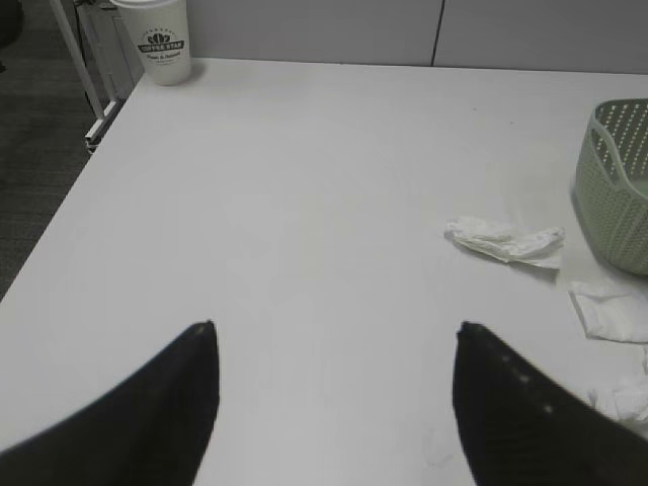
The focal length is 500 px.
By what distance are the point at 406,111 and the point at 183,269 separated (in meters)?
0.348

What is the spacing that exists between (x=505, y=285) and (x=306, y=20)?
440mm

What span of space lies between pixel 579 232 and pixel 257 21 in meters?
0.478

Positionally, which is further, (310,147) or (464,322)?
(310,147)

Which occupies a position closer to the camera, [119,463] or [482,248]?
[119,463]

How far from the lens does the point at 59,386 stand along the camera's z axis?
1.212 ft

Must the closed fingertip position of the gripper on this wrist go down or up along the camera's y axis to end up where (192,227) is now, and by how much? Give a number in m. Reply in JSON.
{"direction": "up", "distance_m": 0.034}

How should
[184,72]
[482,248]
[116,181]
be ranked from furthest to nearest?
1. [184,72]
2. [116,181]
3. [482,248]

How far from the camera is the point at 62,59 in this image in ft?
6.609

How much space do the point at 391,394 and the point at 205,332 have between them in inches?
11.44

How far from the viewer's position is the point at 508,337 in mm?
407

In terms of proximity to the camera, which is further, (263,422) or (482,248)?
(482,248)

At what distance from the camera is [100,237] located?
0.470 m

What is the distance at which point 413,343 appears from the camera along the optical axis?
401 millimetres

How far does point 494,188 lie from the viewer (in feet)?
1.755

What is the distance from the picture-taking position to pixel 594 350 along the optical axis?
0.401 meters

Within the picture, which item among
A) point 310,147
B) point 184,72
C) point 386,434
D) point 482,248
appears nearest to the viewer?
point 386,434

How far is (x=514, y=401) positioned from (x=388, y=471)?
11.12 inches

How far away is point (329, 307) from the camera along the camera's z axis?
1.389 feet

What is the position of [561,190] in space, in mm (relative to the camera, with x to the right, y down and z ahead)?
(250, -41, 535)

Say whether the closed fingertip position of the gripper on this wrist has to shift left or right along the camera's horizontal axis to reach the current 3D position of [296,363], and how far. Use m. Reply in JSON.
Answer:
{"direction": "left", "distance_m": 0.026}

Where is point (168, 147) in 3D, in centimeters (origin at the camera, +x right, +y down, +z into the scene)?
(-18.0, -9.3, 56.7)

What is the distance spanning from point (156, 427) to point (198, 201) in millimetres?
441

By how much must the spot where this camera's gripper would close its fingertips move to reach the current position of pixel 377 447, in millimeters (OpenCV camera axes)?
(32, 118, 225)

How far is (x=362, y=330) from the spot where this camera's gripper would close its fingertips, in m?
0.294

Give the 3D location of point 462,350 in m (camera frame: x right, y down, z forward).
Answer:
(0.030, 0.027, 0.111)

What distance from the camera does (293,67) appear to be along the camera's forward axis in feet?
2.289
